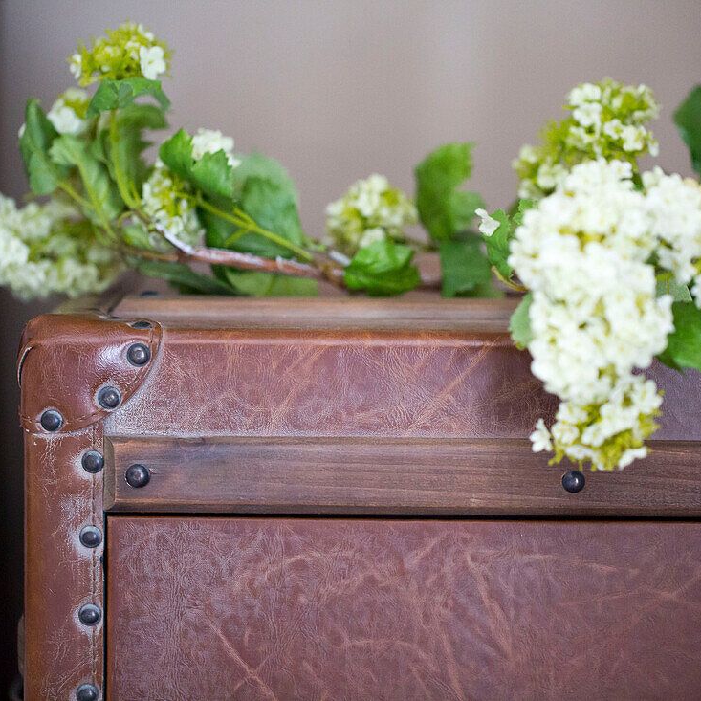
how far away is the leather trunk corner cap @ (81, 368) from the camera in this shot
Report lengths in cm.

Approximately 47.8 cm.

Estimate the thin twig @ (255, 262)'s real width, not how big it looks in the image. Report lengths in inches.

Around 0.3 in, I'd say.

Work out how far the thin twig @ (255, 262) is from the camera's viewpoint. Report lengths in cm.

That's 60.7 cm.

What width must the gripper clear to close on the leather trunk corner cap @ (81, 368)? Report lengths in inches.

About 2.8 in, judging by the image.

